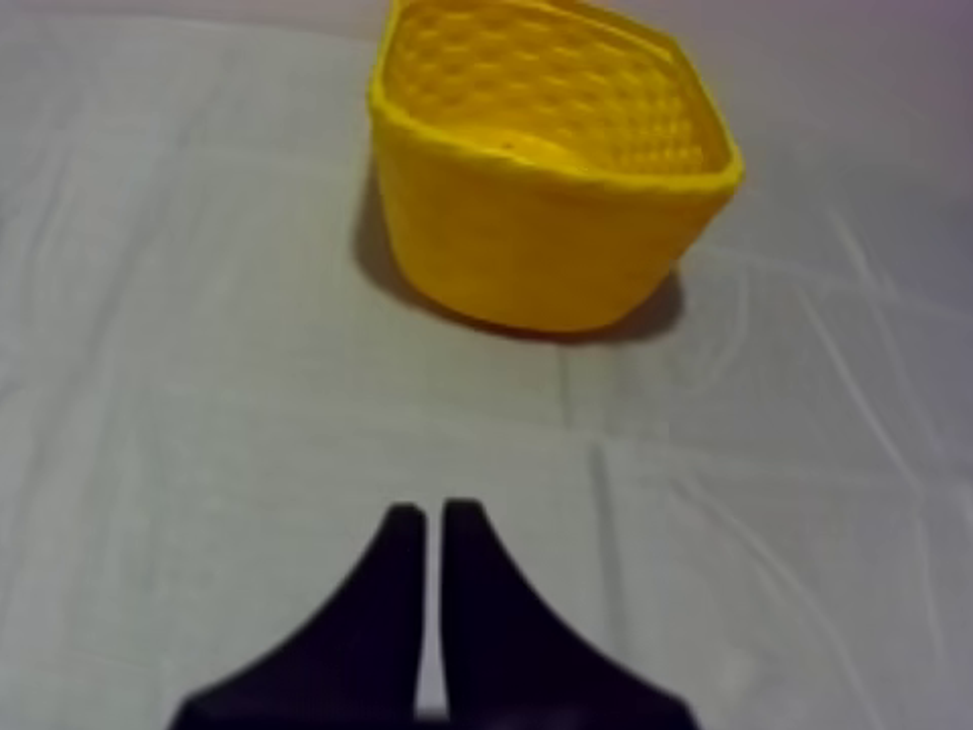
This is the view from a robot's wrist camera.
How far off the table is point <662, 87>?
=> 3.1 in
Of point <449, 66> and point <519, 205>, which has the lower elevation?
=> point <449, 66>
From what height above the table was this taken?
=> 10.3 in
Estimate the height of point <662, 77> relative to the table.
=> 3.3 in
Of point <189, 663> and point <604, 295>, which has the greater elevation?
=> point <604, 295>
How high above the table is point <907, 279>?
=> 0.0 in
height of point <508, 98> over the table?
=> 1.2 in
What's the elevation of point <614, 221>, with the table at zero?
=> 3.3 in
